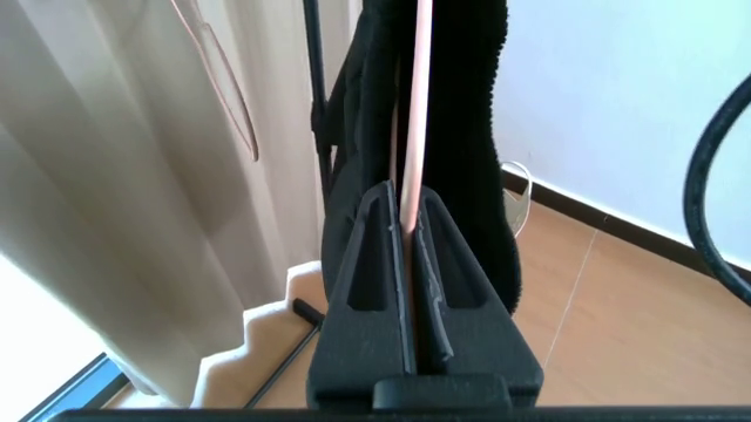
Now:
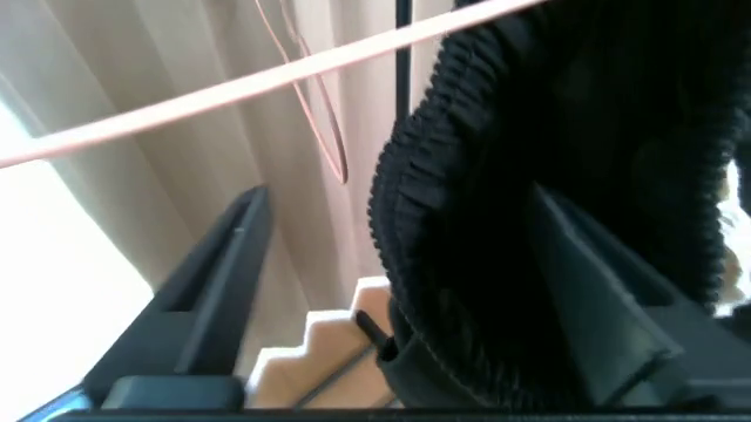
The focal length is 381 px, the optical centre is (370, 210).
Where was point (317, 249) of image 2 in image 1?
[243, 244]
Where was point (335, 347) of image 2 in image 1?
[276, 339]
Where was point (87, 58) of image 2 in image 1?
out of view
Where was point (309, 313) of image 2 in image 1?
[244, 312]
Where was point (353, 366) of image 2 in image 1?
[299, 353]
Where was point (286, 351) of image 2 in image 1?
[228, 354]
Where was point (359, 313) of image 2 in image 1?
[295, 301]
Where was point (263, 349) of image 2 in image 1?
[203, 359]
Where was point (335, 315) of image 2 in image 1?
[270, 308]
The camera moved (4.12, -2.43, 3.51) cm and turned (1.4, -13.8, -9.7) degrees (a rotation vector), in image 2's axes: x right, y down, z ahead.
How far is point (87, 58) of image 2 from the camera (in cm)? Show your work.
Match in image 1: out of view, so can't triangulate
Depth ≈ 47.6 cm
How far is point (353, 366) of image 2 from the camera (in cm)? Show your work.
Match in image 1: (299, 353)
Lens distortion: small
With the camera's turn undone = (299, 353) rotated by (-1.4, 13.8, 9.7) degrees = (367, 354)
Disparity in x = 367 - 353 = 14 px
Pixels from centre = 367 - 370 = -3 px
Depth = (focal length · move right - pixels from centre · move ahead) / disparity = (381 · 4.12 - (-3) · 3.51) / 14 = (1569.72 - (-10.53)) / 14 = 1580.25 / 14 = 112.9 cm
